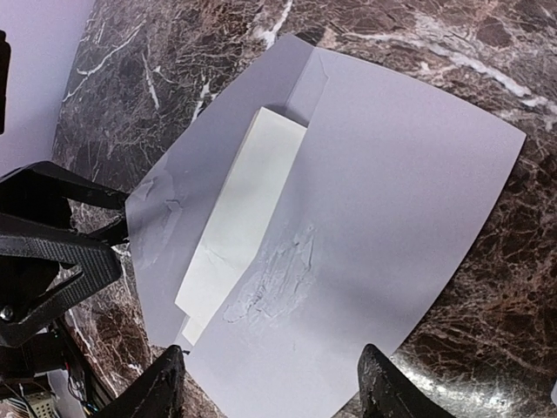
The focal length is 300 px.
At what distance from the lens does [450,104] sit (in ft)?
0.345

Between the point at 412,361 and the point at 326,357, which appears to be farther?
the point at 326,357

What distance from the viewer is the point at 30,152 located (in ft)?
1.378

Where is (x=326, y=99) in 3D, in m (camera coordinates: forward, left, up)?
(0.138, -0.028, 0.054)

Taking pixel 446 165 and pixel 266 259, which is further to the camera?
pixel 266 259

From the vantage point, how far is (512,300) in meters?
0.087

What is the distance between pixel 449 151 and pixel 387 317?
0.075m

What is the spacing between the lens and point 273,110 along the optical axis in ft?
0.510

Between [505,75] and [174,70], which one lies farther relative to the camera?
[174,70]

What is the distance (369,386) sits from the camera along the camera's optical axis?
8.0 centimetres

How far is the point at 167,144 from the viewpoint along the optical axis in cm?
21.1

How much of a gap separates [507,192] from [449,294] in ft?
0.157

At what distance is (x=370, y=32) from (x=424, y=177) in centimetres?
7.7

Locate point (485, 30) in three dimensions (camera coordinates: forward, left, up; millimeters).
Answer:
(93, -96, 80)

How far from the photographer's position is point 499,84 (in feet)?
0.301

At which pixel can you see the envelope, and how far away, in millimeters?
[392,174], 120 millimeters

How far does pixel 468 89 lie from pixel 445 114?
1.6cm

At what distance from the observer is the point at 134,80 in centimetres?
25.4
